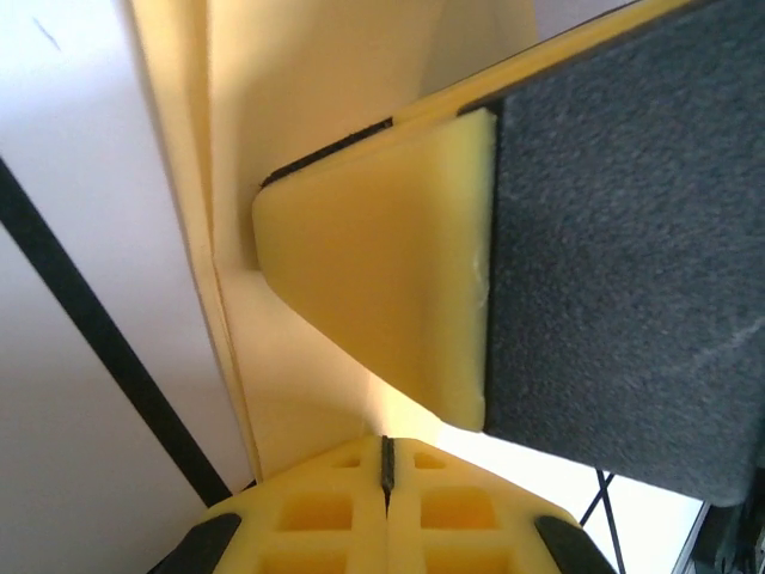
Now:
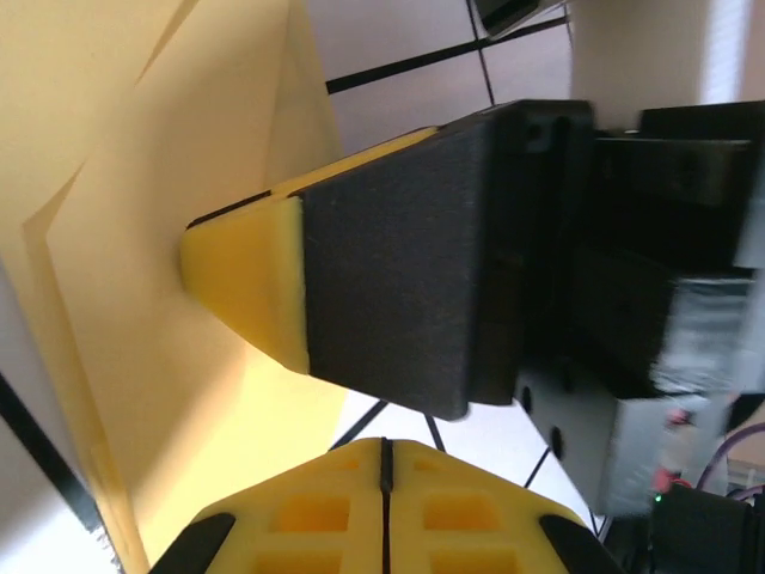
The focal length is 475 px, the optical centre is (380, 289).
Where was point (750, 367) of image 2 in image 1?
out of view
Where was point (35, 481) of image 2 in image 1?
[21, 279]
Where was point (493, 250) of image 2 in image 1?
out of view
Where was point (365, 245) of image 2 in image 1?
moved
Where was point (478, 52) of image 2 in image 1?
out of view
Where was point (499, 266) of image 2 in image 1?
out of view
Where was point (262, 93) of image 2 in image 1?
out of view
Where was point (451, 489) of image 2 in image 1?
on the gripper
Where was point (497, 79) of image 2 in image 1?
out of view
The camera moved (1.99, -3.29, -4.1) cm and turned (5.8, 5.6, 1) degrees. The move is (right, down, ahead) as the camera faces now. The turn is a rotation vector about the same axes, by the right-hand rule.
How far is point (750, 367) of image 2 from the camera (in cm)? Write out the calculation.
Match in image 1: out of view, so can't triangulate
Depth ~ 7.0 cm
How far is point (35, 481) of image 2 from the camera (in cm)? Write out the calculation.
Match in image 1: (21, 279)
Lens distortion: small
With the camera's turn undone = (21, 279) rotated by (-5.8, -5.6, -1) degrees = (-59, 336)
Shift in y = 336 - 481 = -145 px
Pixels from centre = 336 - 289 = 47 px
Depth = (focal length * move down - pixels from centre * move ahead) / shift = (475 * (-3.29) - 47 * (-4.1)) / (-145) = (-1562.75 - (-192.7)) / (-145) = -1370.05 / (-145) = 9.4 cm
